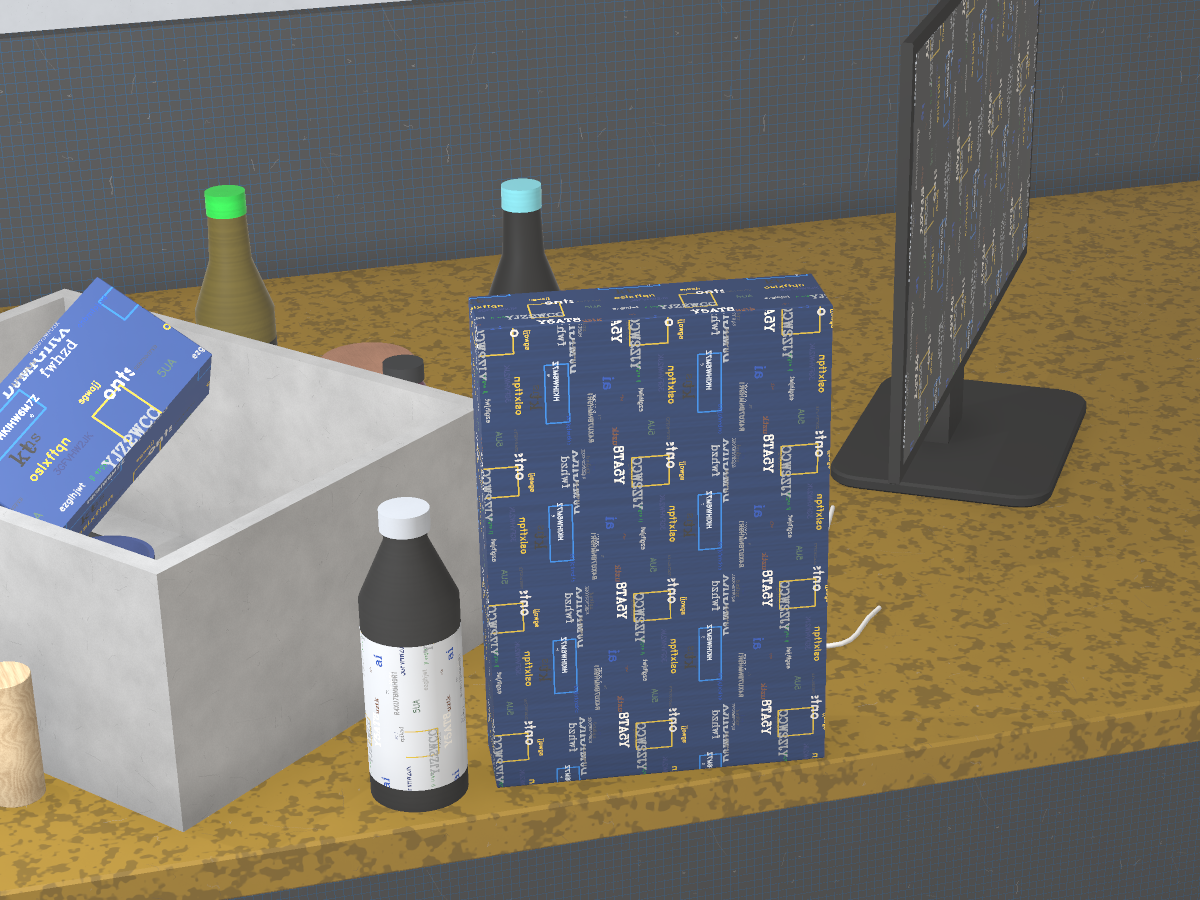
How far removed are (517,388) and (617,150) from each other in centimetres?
102.6

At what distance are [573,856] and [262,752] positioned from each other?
1.229 m

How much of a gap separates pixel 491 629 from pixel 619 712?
0.322ft

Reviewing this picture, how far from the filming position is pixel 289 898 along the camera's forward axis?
2611 millimetres

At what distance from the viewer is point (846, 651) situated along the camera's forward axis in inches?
64.54

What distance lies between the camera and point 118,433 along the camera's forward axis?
1.613 m

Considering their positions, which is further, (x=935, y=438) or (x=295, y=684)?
(x=935, y=438)

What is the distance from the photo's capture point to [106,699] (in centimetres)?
145.3

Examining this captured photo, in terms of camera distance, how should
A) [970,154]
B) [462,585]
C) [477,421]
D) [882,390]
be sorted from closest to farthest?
1. [477,421]
2. [462,585]
3. [970,154]
4. [882,390]

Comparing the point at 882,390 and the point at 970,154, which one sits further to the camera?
the point at 882,390

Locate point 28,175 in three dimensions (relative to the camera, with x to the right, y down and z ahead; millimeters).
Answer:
(-521, -250, 2241)

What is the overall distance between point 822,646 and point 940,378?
38.3cm

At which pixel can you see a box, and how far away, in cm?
(653, 525), 143.4 cm

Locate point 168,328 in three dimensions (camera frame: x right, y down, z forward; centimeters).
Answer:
(-29.0, -8.2, 165.2)

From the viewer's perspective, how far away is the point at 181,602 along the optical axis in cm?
140.6

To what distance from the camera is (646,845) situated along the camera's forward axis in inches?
106.42

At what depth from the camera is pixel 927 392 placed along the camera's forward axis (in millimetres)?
1762

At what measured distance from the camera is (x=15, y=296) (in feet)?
7.485
